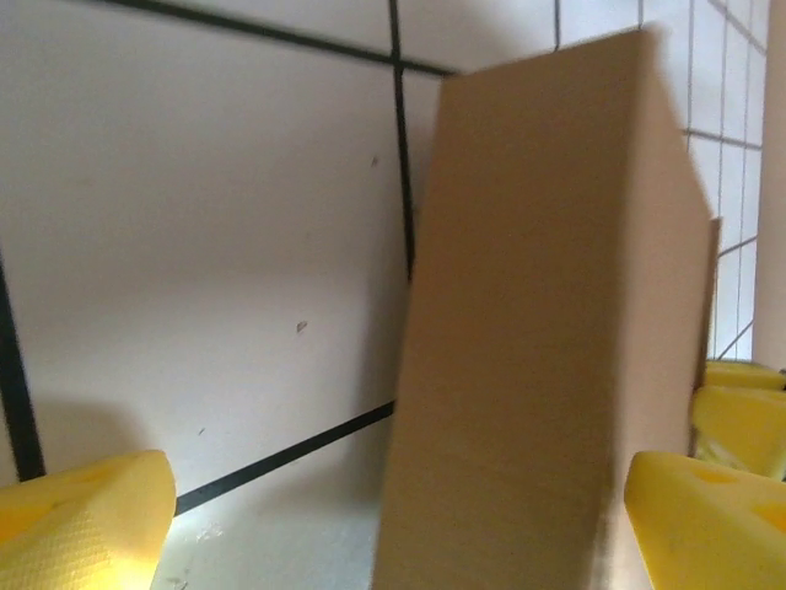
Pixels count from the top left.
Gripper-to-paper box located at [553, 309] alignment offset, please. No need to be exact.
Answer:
To aim the arm at the paper box located at [553, 309], jog it 3 centimeters to the right and 3 centimeters up.
